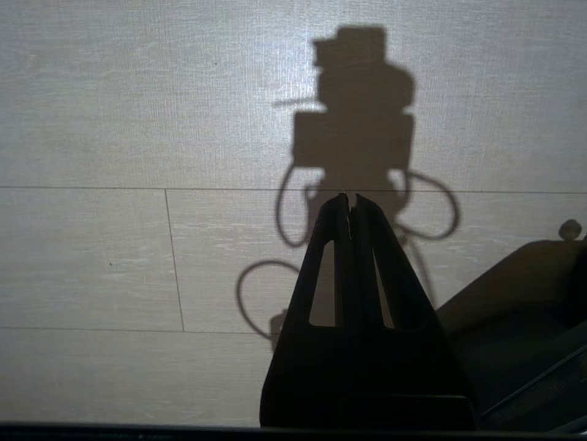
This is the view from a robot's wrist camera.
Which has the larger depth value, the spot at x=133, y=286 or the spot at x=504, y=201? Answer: the spot at x=133, y=286
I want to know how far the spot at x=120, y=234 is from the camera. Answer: 497 mm
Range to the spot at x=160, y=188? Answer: 473 mm
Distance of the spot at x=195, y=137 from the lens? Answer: 449 mm
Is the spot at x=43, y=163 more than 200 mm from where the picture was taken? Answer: yes
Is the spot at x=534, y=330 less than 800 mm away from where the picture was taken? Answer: yes
